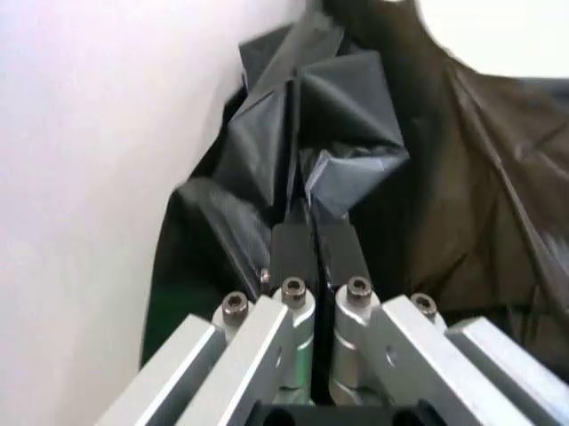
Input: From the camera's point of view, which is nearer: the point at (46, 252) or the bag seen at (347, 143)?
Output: The closer one is the bag seen at (347, 143).
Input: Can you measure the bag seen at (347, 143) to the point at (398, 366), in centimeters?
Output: Just about 8.9 cm.
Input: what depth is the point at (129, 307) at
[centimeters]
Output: The point at (129, 307) sits about 38.7 cm away.
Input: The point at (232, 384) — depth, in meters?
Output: Its depth is about 0.064 m.
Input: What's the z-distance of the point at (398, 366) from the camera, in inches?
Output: Approximately 2.9 in.
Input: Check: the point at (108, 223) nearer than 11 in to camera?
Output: no
